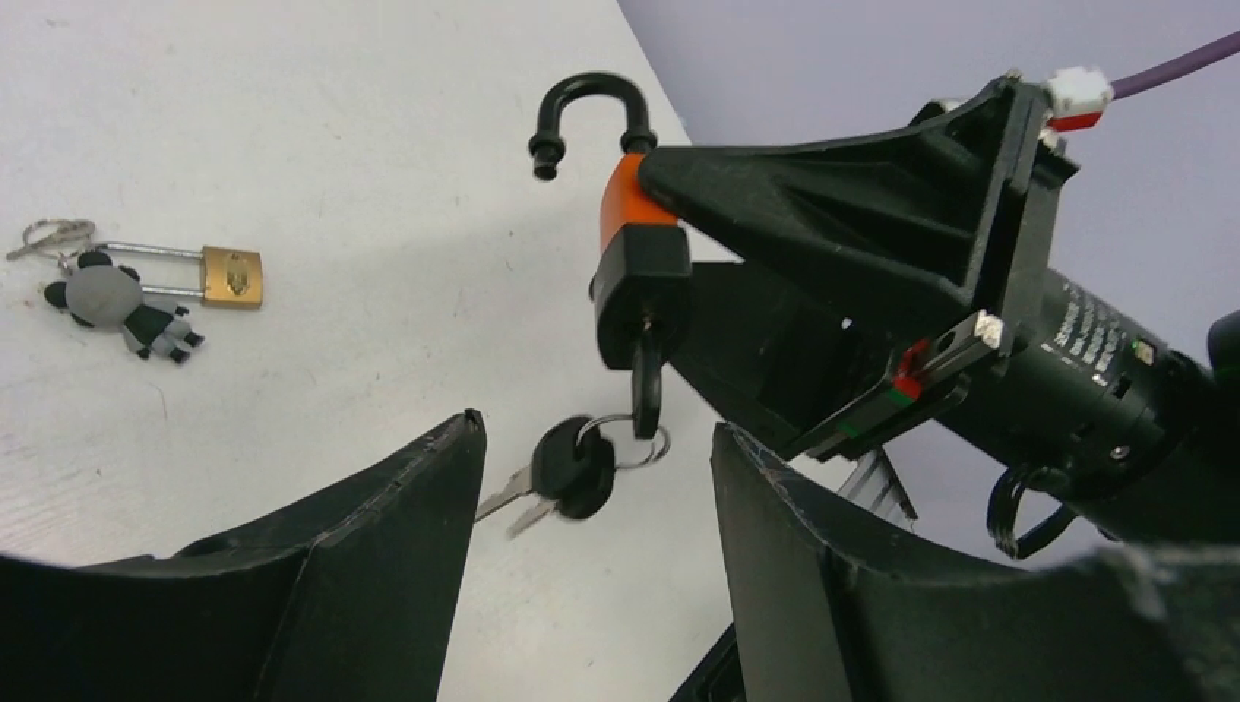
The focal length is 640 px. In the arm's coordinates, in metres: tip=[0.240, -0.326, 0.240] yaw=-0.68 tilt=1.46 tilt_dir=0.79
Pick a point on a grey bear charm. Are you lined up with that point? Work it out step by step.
Grey bear charm: pixel (101, 296)
Spot straight below the gripper: (287, 576)
Error right in the image ≈ -0.110 m
Error up in the image ≈ 0.098 m
Image right, in the arm's axes = (cos(yaw), sin(yaw)) = (cos(-0.68), sin(-0.68)) = (0.778, -0.629)
Image up, in the arm's axes = (-sin(yaw), cos(yaw)) = (0.629, 0.778)
Move = error right × image right + error up × image up = -0.110 × (0.778, -0.629) + 0.098 × (0.629, 0.778) = (-0.024, 0.145) m
Target = tip + move = (0.240, -0.326) + (-0.024, 0.145) = (0.216, -0.181) m
Distance to move = √((-0.024)² + 0.145²) = 0.147 m
Lined up (within 0.02 m)? 0.147 ≥ 0.02, so no
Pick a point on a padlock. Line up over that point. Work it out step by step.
Padlock: pixel (230, 266)
Spot straight below the gripper: (287, 576)
Error right in the image ≈ -0.069 m
Error up in the image ≈ 0.138 m
Image right, in the arm's axes = (cos(yaw), sin(yaw)) = (cos(-0.68), sin(-0.68)) = (0.778, -0.629)
Image up, in the arm's axes = (-sin(yaw), cos(yaw)) = (0.629, 0.778)
Move = error right × image right + error up × image up = -0.069 × (0.778, -0.629) + 0.138 × (0.629, 0.778) = (0.033, 0.151) m
Target = tip + move = (0.240, -0.326) + (0.033, 0.151) = (0.273, -0.175) m
Distance to move = √(0.033² + 0.151²) = 0.155 m
Lined up to begin with (within 0.02 m)? 0.155 ≥ 0.02, so no
